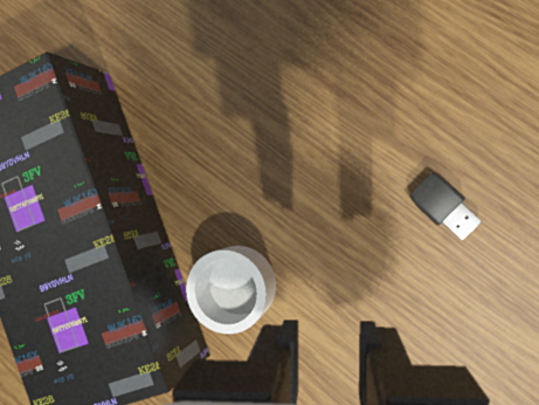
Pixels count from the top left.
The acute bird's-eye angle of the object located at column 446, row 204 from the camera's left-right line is 43 deg.
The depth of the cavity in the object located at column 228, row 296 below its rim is 0.016 m.
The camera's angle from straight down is 17 deg.
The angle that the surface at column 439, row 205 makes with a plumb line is 90 deg.
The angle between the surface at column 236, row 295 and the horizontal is 0 deg.
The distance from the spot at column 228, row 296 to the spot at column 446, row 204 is 0.116 m.
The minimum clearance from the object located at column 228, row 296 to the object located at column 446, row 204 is 0.076 m.
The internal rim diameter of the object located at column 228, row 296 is 0.031 m.
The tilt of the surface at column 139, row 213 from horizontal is 90 deg.
